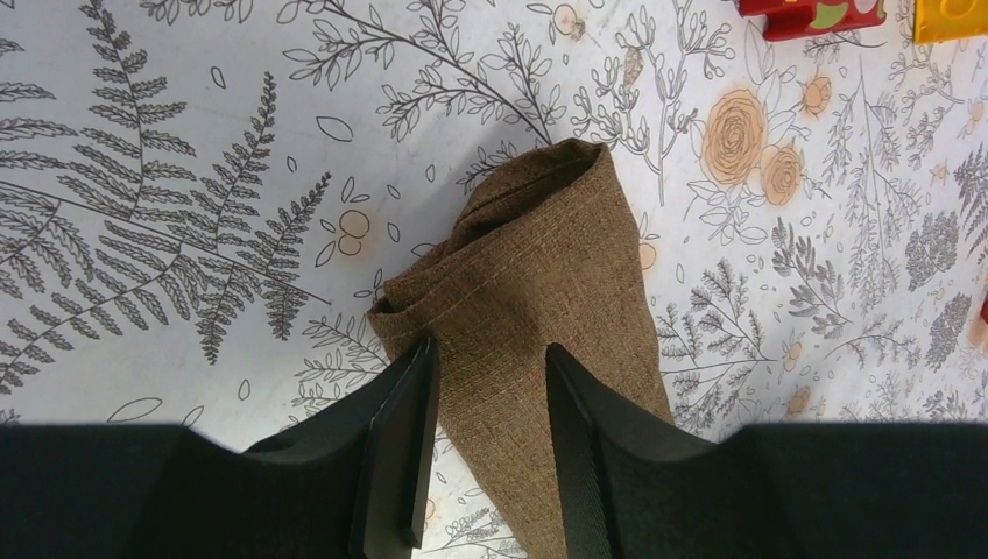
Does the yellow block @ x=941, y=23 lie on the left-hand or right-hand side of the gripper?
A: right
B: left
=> A
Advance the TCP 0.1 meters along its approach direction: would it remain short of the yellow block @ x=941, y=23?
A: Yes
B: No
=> A
